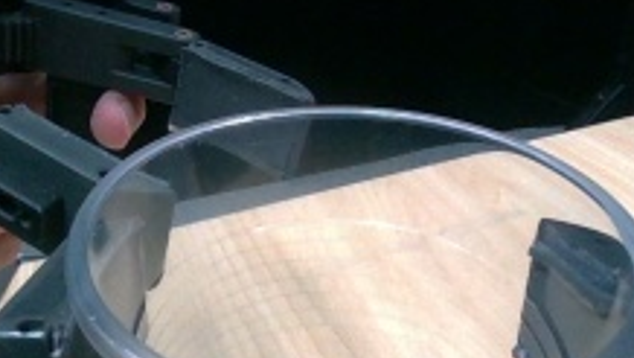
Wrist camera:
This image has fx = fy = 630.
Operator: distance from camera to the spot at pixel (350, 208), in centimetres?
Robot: It's roughly 9.6 centimetres from the lens.
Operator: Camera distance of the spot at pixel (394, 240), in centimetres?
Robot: 9.7 centimetres, roughly.
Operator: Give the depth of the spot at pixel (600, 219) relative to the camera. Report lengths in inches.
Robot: Roughly 3.1 inches.
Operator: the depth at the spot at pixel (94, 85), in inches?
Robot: The camera is 7.3 inches from the spot at pixel (94, 85).
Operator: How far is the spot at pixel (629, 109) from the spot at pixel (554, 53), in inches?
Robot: Somewhere around 9.5 inches.
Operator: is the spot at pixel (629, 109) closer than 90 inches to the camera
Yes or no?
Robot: yes
